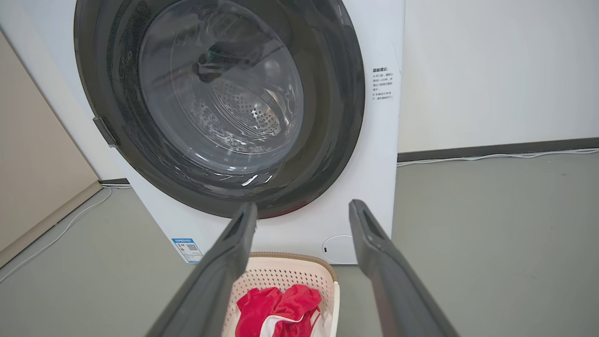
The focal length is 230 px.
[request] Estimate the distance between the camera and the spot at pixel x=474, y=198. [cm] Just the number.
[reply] 71.3
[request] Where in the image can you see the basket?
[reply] x=286, y=272
